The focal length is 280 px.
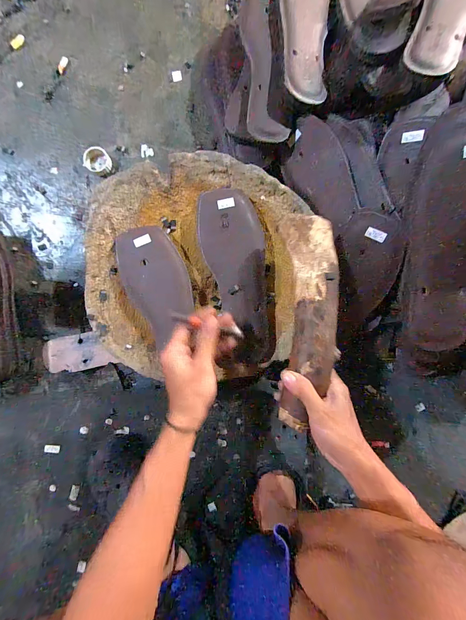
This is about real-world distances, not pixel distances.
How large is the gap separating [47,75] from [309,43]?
45.0 centimetres

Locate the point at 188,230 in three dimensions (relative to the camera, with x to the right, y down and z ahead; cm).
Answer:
(-7.0, -12.5, 44.0)

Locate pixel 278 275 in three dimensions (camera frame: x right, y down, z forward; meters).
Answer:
(0.071, -0.053, 0.435)

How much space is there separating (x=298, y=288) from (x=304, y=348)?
0.075 meters

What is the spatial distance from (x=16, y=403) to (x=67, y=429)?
0.326 feet

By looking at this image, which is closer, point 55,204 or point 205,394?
point 205,394

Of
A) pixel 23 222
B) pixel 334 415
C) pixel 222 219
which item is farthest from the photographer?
pixel 23 222

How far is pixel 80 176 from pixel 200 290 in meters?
0.307

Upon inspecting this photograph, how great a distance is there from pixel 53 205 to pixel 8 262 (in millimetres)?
124

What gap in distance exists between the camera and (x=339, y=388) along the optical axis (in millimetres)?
343

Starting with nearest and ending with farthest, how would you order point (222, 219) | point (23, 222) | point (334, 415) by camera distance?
point (334, 415) < point (222, 219) < point (23, 222)

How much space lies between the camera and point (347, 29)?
405 mm

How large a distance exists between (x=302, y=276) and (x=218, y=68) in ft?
1.378

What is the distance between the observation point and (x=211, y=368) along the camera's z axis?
0.344 m

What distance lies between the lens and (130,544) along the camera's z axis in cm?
27.5

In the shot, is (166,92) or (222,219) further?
(166,92)

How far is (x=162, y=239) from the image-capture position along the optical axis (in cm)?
41.5

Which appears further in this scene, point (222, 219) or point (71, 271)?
point (71, 271)

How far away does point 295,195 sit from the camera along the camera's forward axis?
42.2cm

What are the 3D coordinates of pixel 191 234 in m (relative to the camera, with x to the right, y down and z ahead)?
(-0.066, -0.119, 0.440)

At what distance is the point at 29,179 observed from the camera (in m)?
0.492

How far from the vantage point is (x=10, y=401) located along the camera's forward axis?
48.4 cm

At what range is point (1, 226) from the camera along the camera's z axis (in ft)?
1.604
